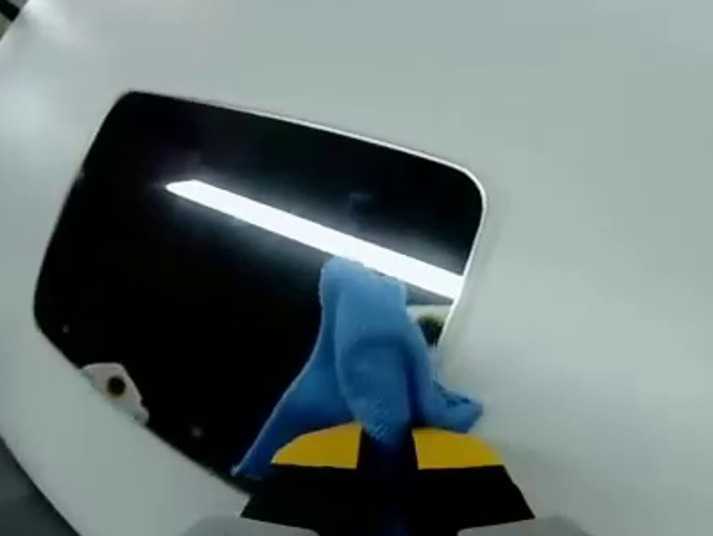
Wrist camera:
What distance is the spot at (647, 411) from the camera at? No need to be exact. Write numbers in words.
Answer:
Twelve centimetres
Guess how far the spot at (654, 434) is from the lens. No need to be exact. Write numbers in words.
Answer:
Eleven centimetres
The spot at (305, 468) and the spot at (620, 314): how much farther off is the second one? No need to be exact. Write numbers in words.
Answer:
Five centimetres
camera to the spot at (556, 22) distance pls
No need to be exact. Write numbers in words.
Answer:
Fifteen centimetres
